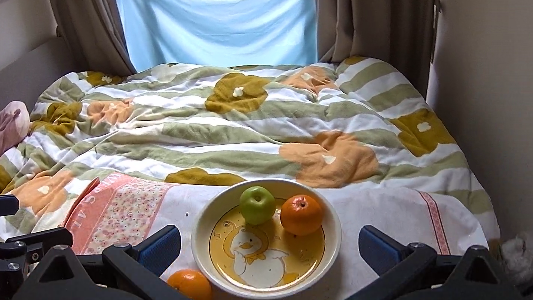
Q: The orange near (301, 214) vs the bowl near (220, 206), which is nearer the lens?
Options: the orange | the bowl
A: the orange
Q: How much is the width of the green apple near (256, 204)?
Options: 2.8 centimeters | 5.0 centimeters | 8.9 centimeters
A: 5.0 centimeters
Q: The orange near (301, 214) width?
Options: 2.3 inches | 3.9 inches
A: 2.3 inches
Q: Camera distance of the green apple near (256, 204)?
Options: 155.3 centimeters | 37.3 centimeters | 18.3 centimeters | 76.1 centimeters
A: 37.3 centimeters
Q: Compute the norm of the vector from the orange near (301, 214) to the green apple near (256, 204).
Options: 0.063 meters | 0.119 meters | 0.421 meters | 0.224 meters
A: 0.063 meters
